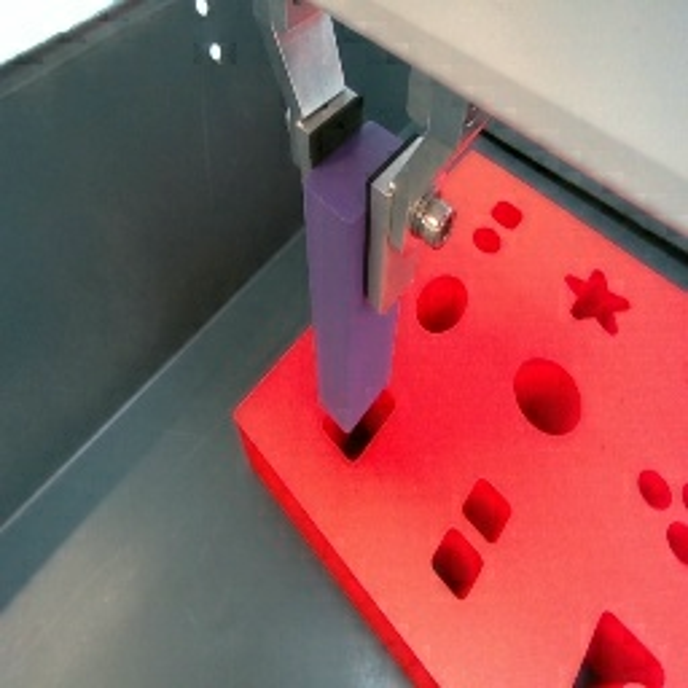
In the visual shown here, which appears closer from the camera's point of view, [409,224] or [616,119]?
[616,119]

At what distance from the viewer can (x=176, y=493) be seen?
252mm

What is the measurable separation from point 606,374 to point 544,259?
0.07 m

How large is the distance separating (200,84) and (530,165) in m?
0.29

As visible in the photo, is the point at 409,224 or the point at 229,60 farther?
the point at 229,60

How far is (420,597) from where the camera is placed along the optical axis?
18.2 centimetres

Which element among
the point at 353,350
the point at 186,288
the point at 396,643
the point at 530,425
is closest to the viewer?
the point at 353,350

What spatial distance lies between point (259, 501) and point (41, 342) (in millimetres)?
139

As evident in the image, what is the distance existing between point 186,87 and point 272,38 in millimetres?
163

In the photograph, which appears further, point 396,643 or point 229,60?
point 229,60

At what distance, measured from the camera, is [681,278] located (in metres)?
0.33

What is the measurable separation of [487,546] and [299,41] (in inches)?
6.76

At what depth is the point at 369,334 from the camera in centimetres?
16.4

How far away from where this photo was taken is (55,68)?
203 millimetres

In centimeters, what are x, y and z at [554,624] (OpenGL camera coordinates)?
(9.3, -9.0, -17.7)

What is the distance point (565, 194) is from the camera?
0.37 m

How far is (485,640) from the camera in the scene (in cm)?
17.4

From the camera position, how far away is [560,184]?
1.218ft

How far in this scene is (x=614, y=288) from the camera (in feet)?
0.84

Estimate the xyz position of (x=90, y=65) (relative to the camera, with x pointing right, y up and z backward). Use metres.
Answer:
(-0.126, 0.106, -0.212)

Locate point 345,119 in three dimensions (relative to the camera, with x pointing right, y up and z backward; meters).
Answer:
(0.003, 0.052, -0.129)

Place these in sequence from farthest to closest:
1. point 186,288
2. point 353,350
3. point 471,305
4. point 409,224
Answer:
point 186,288, point 471,305, point 353,350, point 409,224

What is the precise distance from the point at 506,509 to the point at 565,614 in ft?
0.13
